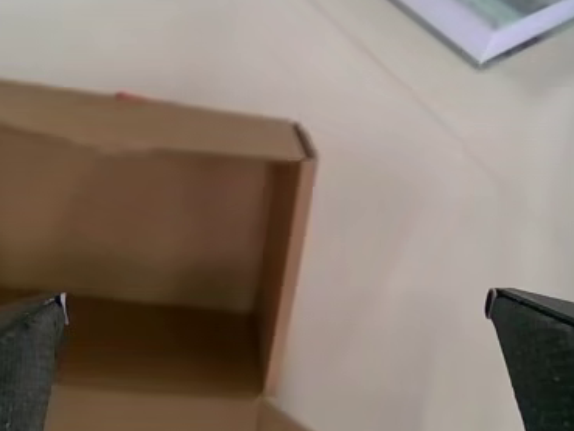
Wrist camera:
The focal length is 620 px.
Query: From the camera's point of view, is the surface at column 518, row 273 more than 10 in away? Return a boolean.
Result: true
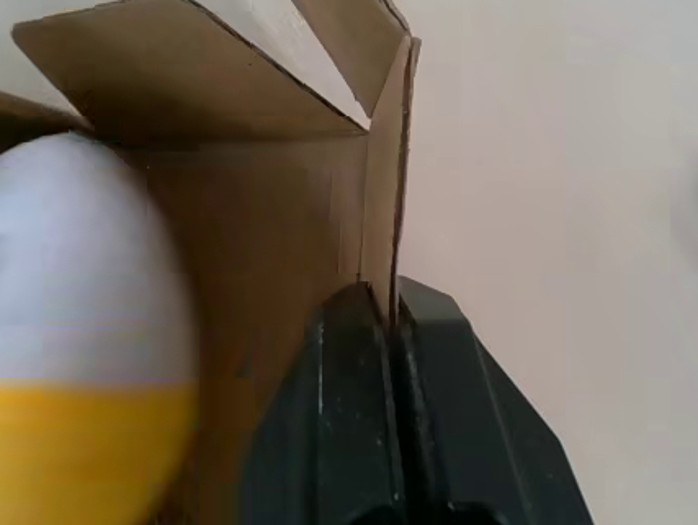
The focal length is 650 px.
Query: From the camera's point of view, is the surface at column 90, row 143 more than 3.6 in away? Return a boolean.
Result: true
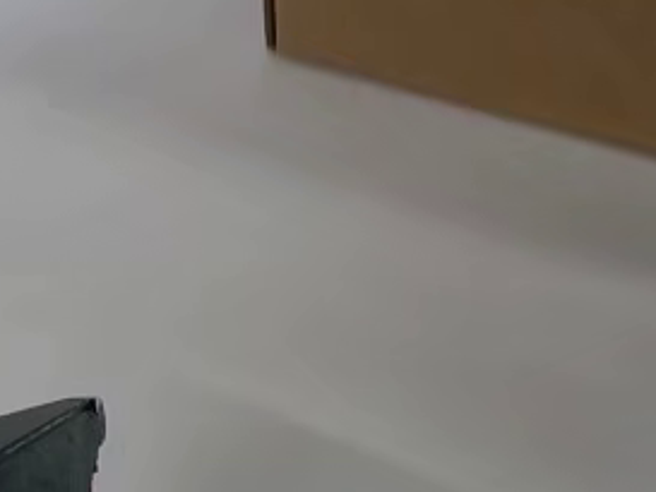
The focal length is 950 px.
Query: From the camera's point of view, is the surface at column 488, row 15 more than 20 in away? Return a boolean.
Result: false
